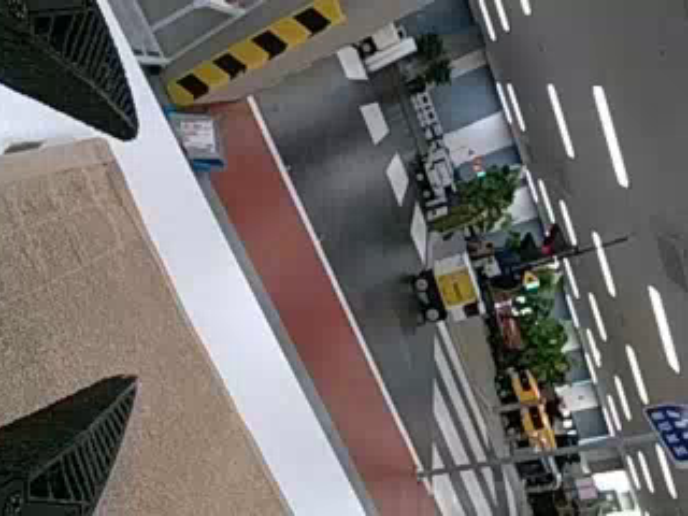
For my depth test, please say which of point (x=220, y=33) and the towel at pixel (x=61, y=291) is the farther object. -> Point (x=220, y=33)
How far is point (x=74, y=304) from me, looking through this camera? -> Around 9.7 in
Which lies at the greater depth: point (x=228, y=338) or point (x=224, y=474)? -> Point (x=228, y=338)
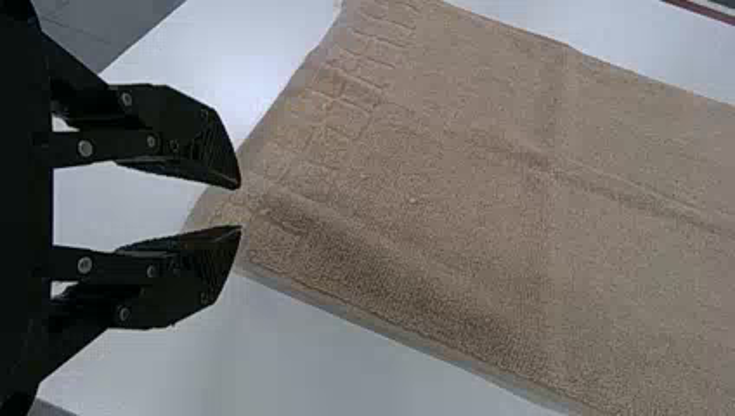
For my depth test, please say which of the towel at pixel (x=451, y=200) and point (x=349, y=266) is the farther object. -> The towel at pixel (x=451, y=200)
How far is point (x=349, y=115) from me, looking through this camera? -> Around 11.7 in
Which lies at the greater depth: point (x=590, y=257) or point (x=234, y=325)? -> Point (x=590, y=257)
